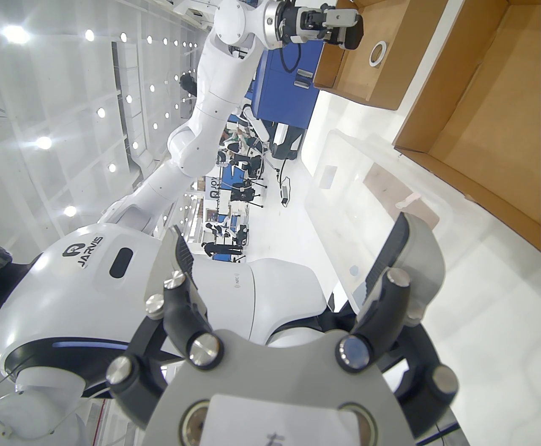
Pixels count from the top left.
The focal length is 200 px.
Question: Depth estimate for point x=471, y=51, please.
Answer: 227 mm.

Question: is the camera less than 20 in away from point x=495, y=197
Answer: Yes.

